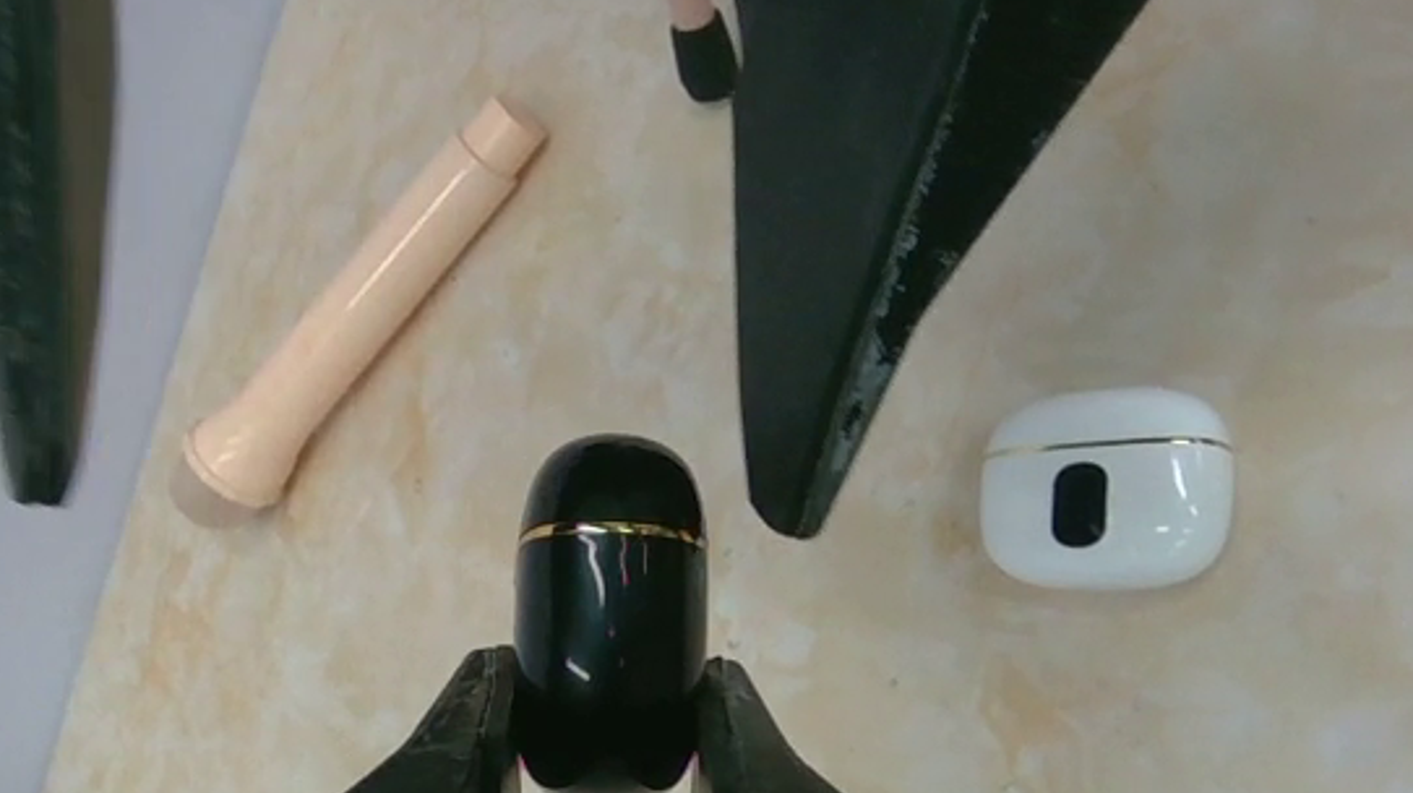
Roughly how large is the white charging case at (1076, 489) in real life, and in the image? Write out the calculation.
True size ≈ 5.2 cm
Endpoints: (981, 489), (1231, 489)
Size in pixels = 1231 - 981 = 250 px
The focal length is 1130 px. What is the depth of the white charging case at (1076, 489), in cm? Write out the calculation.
Distance from the camera = focal length · true size / size in pixels = 1130 · 5.2 / 250 = 23.5 cm
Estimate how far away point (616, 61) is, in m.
0.42
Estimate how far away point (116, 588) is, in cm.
63.4
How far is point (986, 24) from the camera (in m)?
0.11
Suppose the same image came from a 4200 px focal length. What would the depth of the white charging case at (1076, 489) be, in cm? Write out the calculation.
Distance from the camera = focal length · true size / size in pixels = 4200 · 5.2 / 250 = 87.4 cm
